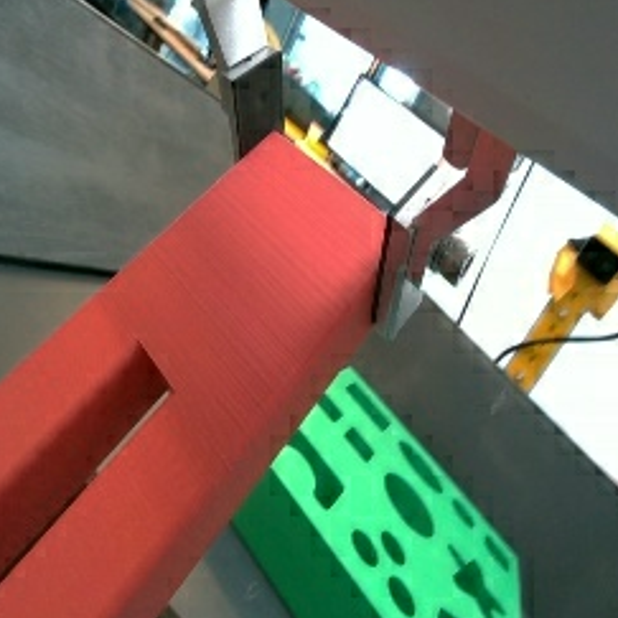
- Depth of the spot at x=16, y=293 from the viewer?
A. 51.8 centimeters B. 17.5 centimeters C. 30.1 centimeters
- C.
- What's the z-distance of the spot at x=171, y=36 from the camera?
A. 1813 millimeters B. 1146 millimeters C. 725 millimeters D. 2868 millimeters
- D.
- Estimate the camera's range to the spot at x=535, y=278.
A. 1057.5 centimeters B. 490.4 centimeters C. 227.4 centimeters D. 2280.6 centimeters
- C.
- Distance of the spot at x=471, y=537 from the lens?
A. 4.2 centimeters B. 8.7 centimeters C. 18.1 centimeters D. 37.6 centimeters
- D.
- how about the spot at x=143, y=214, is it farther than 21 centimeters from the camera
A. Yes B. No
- A.
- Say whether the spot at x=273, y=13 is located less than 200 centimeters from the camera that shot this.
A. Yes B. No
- B.
